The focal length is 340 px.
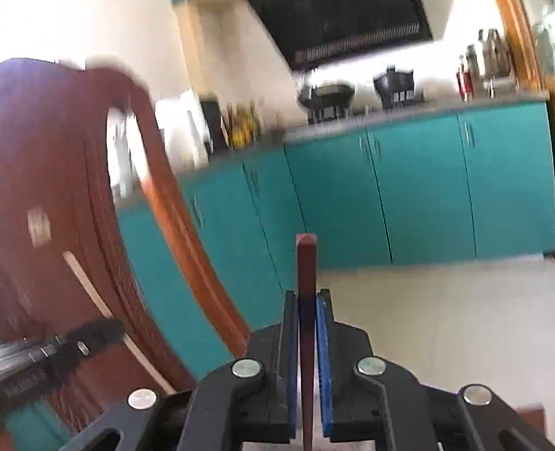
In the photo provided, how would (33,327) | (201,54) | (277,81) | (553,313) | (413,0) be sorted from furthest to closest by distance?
(277,81) → (201,54) → (413,0) → (553,313) → (33,327)

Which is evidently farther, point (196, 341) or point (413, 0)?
point (413, 0)

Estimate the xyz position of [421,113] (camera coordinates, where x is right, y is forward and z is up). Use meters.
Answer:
(0.591, 1.269, 0.465)

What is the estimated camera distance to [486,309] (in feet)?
3.633

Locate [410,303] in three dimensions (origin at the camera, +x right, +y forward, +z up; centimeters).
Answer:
(55.1, 133.3, -33.2)

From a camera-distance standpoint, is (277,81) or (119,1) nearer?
(119,1)

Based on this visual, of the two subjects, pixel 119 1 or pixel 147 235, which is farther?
pixel 119 1

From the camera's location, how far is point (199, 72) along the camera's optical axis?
178.0cm

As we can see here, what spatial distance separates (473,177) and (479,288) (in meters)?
0.477

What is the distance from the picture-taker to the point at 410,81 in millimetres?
1445

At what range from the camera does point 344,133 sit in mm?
1465

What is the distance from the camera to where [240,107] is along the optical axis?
6.736 feet

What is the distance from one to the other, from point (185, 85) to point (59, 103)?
1642 millimetres

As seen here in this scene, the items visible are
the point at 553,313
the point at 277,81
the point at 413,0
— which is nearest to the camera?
the point at 553,313

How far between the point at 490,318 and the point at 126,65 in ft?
6.396

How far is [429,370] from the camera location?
0.958 meters

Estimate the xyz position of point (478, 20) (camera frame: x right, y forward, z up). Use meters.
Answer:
(1.053, 1.350, 1.102)

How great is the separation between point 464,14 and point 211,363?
2032 millimetres

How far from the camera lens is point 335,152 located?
59.77 inches

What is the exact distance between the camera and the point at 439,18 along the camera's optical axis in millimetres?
1448

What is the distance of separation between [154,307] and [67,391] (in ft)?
2.222

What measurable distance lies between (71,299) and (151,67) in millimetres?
1632

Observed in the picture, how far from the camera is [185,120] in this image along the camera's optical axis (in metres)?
1.142
